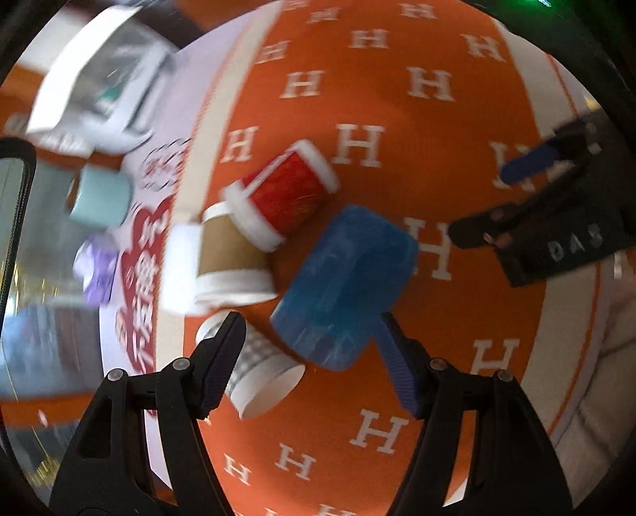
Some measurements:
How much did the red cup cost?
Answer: I can't tell what the red cup cost from a photo.
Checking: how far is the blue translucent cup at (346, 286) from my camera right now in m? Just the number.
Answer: 0.16
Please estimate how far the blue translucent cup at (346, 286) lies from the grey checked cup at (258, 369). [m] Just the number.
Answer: 0.09
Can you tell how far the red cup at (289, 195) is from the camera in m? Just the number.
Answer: 0.18
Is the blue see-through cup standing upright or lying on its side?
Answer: The blue see-through cup is lying on its side.
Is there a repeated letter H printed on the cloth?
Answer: Yes, the letter H is printed all over the cloth.
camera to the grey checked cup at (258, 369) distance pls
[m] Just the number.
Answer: 0.17
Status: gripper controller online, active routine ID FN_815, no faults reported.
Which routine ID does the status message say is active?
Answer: The active routine ID is FN_815.
